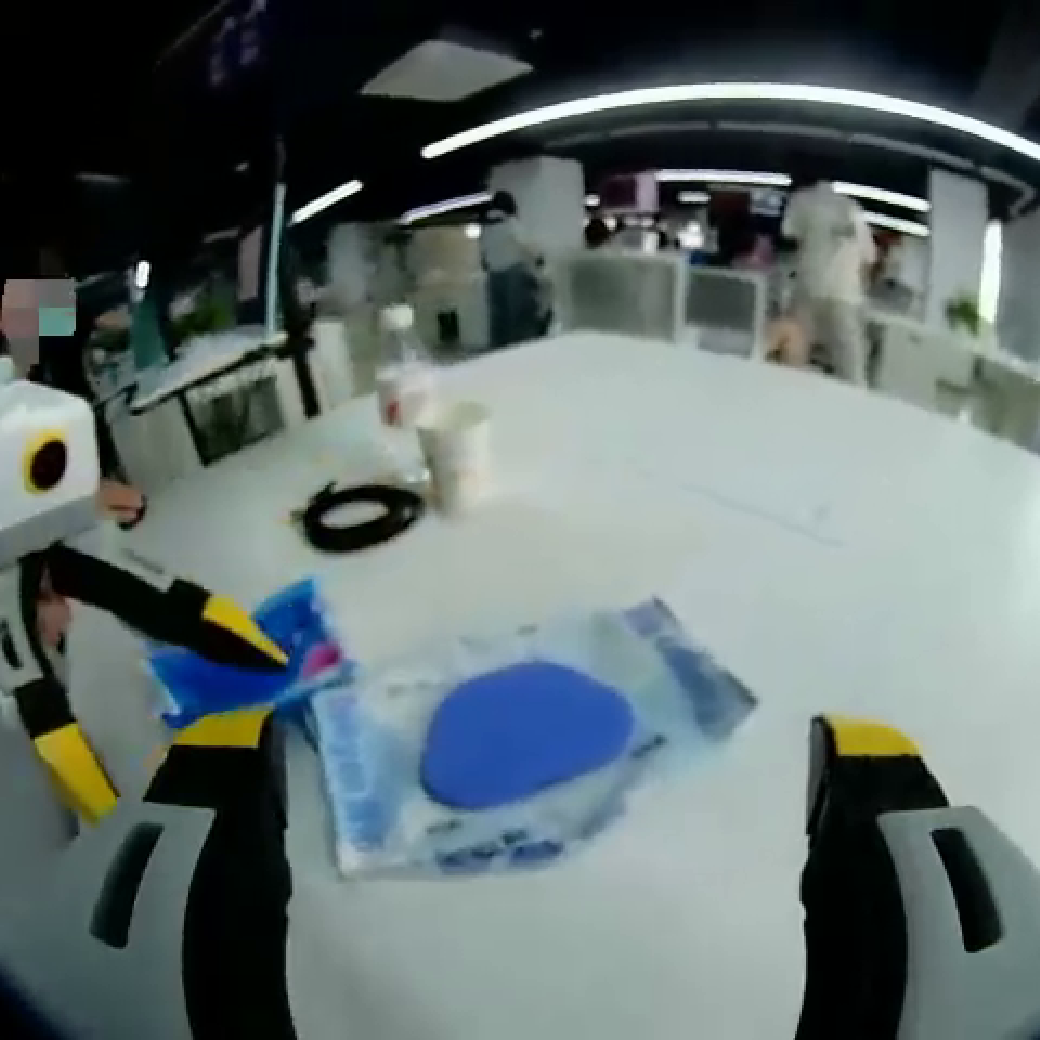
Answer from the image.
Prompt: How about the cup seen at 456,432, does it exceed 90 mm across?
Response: no

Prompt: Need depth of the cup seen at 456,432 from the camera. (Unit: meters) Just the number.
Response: 0.363

